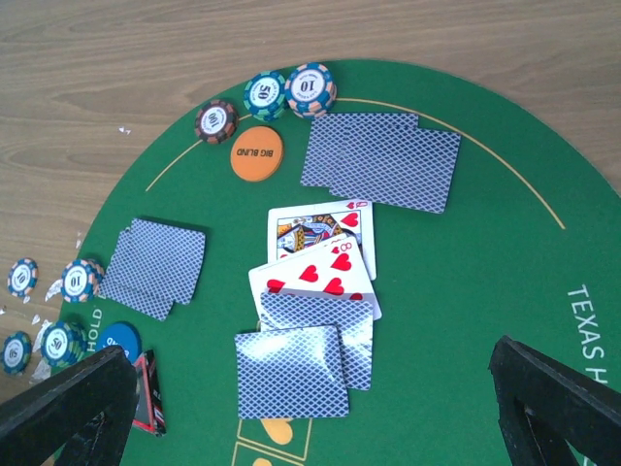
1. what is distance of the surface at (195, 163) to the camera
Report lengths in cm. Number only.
34.6
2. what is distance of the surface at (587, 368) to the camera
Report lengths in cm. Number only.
22.1
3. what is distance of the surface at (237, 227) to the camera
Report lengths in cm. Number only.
31.8
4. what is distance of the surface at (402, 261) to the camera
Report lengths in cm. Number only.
26.8
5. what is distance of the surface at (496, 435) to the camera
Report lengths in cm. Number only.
22.9
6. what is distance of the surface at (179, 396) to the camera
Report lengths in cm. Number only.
30.6
